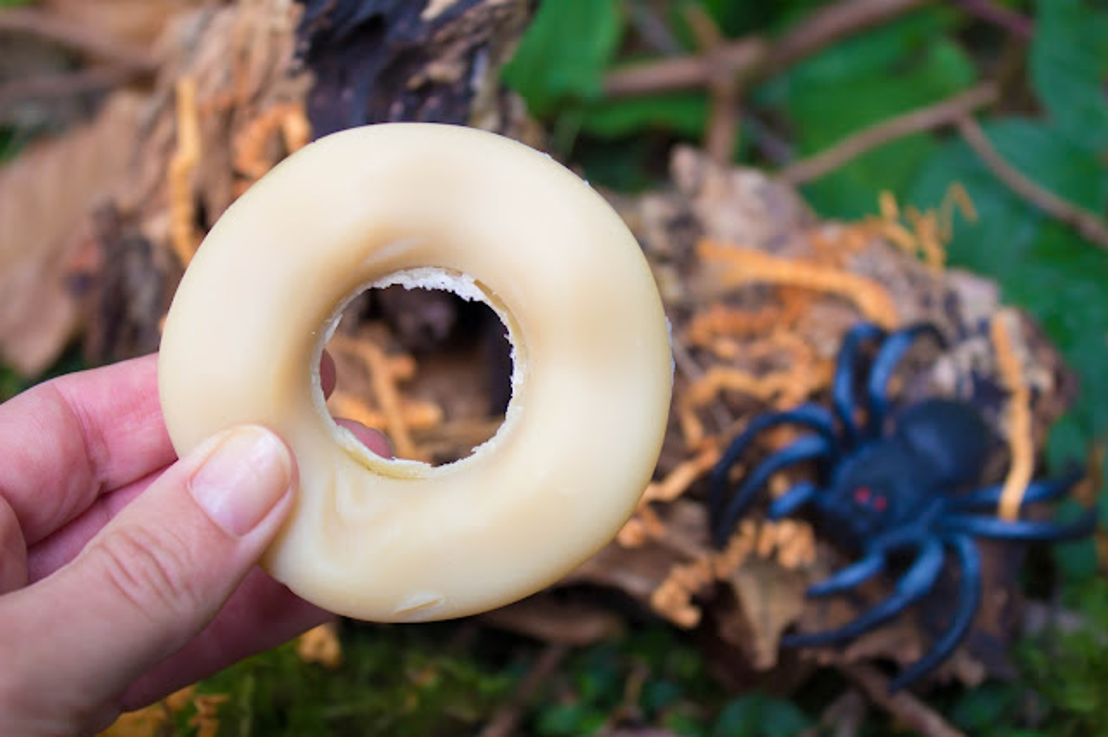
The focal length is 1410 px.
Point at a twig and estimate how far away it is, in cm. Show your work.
Position in the image: (888, 134)
Edge pixels: (781, 177), (996, 89)
Size in the image = √((996 - 781)² + (177 - 89)²) = 232 px
Actual size ≈ 7.6 cm
Distance from the camera = focal length · actual size / size in the image = 1410 · 7.6 / 232 = 46.2 cm
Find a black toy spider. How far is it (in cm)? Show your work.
Position in the image: (888, 490)
Edge pixels: (792, 410), (979, 570)
Size in the image = √((979 - 792)² + (570 - 410)²) = 246 px
Actual size ≈ 6.6 cm
Distance from the camera = focal length · actual size / size in the image = 1410 · 6.6 / 246 = 37.8 cm
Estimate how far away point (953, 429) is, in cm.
38.5
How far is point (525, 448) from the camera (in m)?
0.287
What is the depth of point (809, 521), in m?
0.384
